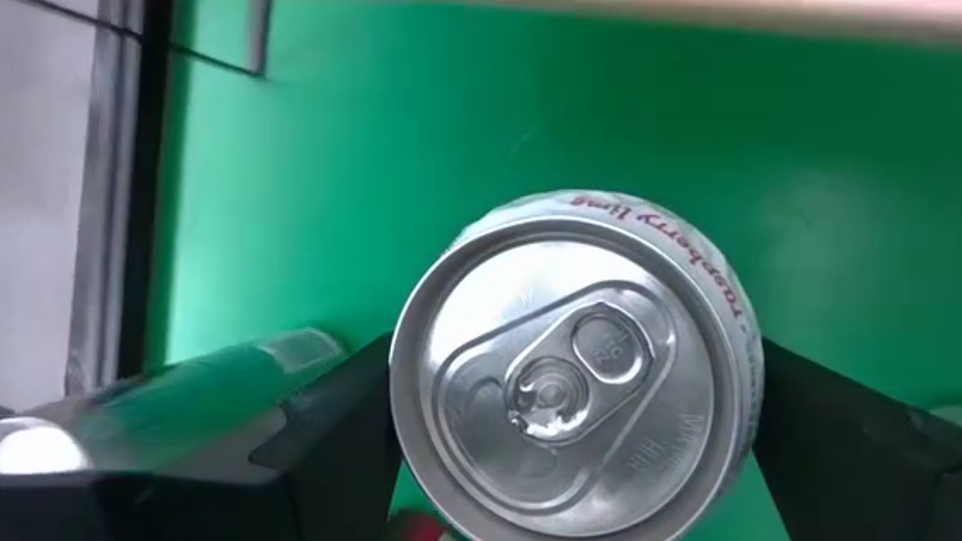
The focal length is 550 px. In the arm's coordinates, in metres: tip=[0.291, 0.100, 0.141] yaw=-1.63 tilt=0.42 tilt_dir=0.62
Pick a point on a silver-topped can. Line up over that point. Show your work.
Silver-topped can: pixel (570, 360)
Spot straight below the gripper: (576, 359)
Gap right in the picture ≈ 0.005 m
Gap up in the picture ≈ 0.005 m
Picture right, in the arm's axes = (cos(yaw), sin(yaw)) = (cos(-1.63), sin(-1.63)) = (-0.059, -0.998)
Picture up, in the arm's axes = (-sin(yaw), cos(yaw)) = (0.998, -0.059)
Move = gap right × picture right + gap up × picture up = 0.005 × (-0.059, -0.998) + 0.005 × (0.998, -0.059) = (0.005, -0.005) m
Target = tip + move = (0.291, 0.100) + (0.005, -0.005) = (0.296, 0.095) m
Distance to move = √(0.005² + (-0.005)²) = 0.007 m
Lined up before moving (within 0.02 m)? 0.007 < 0.02, so yes
